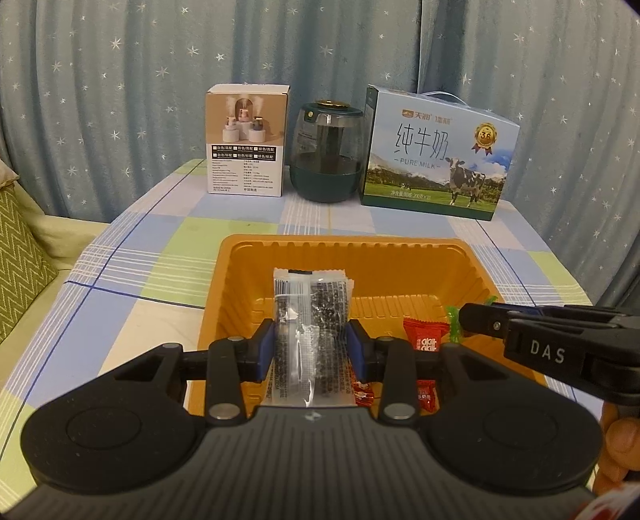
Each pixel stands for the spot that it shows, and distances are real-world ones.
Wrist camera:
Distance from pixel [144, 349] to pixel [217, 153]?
0.336 meters

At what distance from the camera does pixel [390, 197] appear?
0.499 meters

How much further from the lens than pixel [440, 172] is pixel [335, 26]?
0.075 meters

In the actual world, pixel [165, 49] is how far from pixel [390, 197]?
0.623 meters

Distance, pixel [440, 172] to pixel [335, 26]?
0.426 meters

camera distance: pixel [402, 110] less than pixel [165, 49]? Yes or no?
Yes

